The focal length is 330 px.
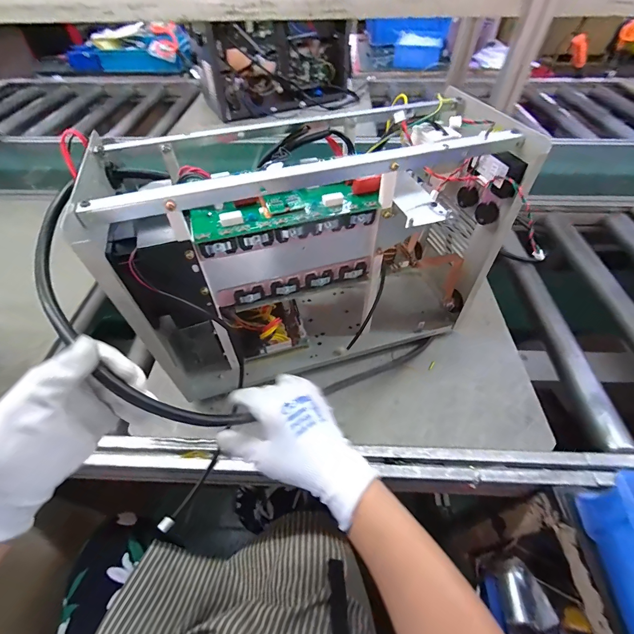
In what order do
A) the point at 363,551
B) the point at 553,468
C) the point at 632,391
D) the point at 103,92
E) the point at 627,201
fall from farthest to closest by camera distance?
the point at 103,92
the point at 627,201
the point at 632,391
the point at 553,468
the point at 363,551

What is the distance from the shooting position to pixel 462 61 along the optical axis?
885 millimetres

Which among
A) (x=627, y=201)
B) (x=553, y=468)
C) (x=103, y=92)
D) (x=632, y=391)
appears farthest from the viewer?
(x=103, y=92)

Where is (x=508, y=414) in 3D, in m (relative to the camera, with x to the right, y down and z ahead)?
(0.279, 0.141, 0.473)

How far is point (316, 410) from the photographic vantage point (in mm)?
336

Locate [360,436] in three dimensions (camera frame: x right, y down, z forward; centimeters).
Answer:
(6.1, 16.8, 45.7)

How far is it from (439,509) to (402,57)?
187.5 centimetres

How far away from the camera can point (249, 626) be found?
442mm

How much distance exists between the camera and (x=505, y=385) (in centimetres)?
50.4

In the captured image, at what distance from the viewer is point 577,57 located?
5.072 ft

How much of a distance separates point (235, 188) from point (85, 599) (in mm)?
641

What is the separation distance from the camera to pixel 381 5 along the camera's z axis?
0.59 metres

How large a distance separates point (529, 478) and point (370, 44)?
2.18m

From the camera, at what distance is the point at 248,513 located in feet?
2.65

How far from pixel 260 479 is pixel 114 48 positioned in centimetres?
220.0

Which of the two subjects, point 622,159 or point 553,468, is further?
point 622,159

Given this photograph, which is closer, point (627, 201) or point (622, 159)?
point (627, 201)

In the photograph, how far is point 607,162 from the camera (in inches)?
44.93

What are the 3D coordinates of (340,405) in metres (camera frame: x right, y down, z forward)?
(0.035, 0.131, 0.482)

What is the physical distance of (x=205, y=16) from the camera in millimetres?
617

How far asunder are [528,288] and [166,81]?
181.5 centimetres

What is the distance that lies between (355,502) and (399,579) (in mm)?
65

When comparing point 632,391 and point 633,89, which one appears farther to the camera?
point 633,89
